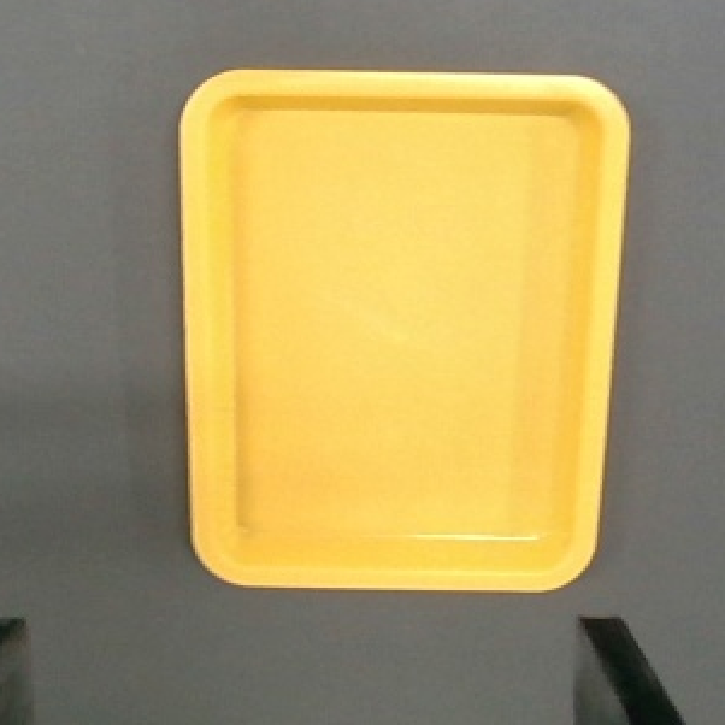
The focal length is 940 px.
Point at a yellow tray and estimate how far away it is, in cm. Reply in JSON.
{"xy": [405, 237], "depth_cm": 59.0}
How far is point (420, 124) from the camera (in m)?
0.573
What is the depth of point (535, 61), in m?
0.564
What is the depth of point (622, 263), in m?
0.592
